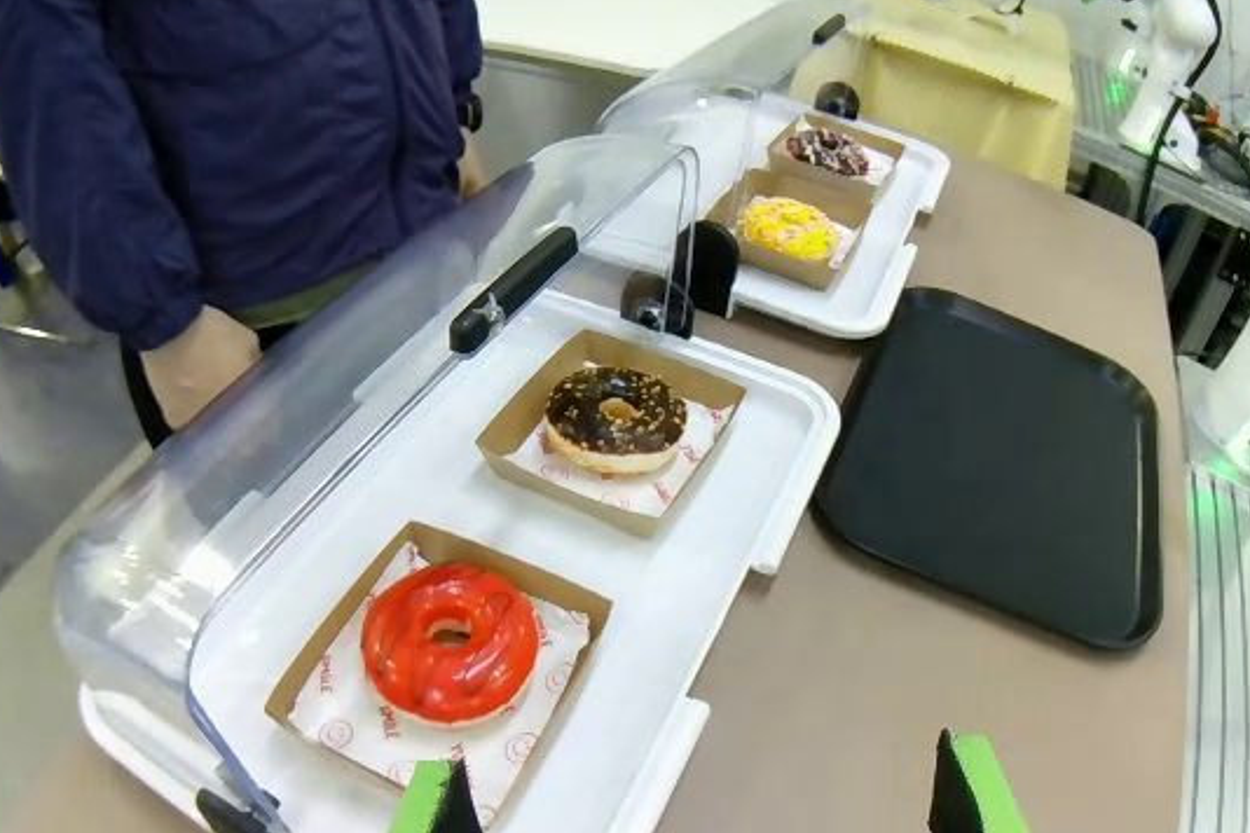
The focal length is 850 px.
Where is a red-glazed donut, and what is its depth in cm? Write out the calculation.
Pixel: (434, 679)
Endpoints: (369, 616), (529, 669)
Span in the image = sqrt((529 - 369)^2 + (669 - 616)^2) = 169 px
Actual span: about 8.7 cm
Depth = focal length * actual span / span in the image = 850 * 8.7 / 169 = 43.8 cm
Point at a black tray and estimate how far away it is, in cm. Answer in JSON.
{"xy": [991, 469], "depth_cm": 59.7}
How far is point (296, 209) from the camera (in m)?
0.600
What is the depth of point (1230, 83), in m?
1.919
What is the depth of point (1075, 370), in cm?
69.6
